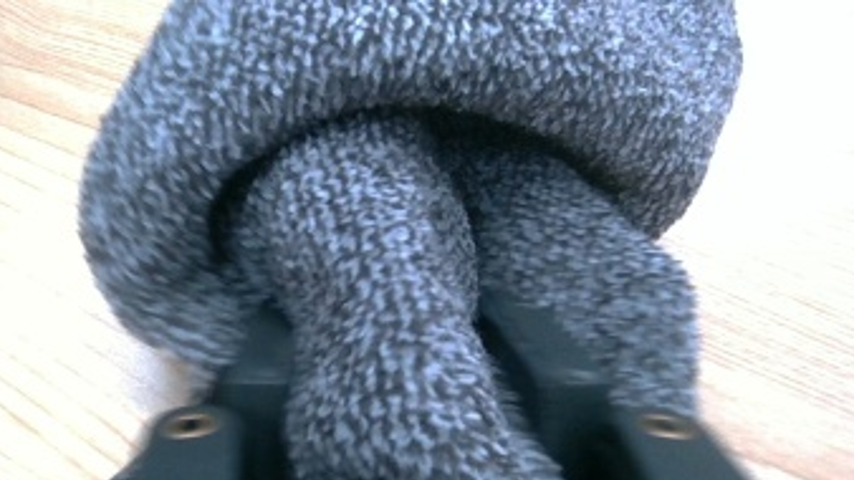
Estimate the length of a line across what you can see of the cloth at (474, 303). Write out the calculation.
Real span ≈ 9.0 cm
Edge pixels: (109, 303), (693, 303)
Span in the image = 693 − 109 = 584 px
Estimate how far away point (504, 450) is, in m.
0.064
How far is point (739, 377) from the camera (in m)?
0.116
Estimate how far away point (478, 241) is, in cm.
9.3
